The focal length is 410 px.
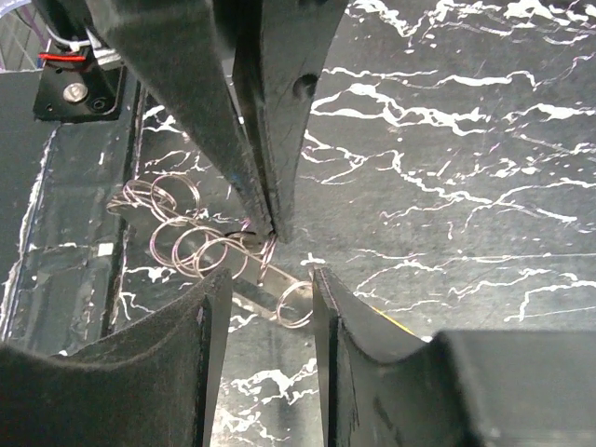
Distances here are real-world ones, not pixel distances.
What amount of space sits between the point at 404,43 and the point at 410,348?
0.358 meters

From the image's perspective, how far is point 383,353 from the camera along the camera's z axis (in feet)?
0.224

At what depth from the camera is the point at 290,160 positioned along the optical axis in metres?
0.139

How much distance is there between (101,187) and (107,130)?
0.176 ft

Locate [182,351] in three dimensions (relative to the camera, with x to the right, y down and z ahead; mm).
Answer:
(-24, 26, 82)

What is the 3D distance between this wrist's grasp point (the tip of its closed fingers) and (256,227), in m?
0.022

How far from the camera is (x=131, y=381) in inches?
2.17

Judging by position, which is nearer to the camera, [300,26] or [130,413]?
[130,413]

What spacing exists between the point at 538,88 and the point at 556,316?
19.8 centimetres

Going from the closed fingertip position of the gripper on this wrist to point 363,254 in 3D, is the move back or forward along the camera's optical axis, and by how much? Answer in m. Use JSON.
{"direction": "forward", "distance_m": 0.135}

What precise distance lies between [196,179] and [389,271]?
15.8 cm

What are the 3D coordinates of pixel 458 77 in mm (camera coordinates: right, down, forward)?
(139, -127, 353)

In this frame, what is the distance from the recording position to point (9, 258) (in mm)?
278

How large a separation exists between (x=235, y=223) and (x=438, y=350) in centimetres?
26.2

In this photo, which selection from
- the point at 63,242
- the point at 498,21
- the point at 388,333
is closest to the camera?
the point at 388,333

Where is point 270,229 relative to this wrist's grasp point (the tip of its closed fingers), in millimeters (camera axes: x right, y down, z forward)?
(-1, -17, 14)

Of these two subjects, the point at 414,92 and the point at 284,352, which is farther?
the point at 414,92

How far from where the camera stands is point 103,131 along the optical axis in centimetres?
32.8

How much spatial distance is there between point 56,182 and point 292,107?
0.864 feet

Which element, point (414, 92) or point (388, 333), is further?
point (414, 92)

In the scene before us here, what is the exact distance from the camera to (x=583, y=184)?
1.015 feet

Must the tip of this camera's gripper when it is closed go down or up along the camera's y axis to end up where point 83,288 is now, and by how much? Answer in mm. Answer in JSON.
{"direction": "down", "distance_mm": 25}

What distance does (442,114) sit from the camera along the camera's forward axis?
0.336 m

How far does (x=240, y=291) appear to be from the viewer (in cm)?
27.2

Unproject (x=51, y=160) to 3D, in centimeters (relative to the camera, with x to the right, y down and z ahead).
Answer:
(-19.6, -5.0, 31.5)

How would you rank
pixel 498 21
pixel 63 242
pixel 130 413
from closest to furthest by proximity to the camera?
pixel 130 413, pixel 63 242, pixel 498 21

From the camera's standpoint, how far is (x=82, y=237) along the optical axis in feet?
0.948
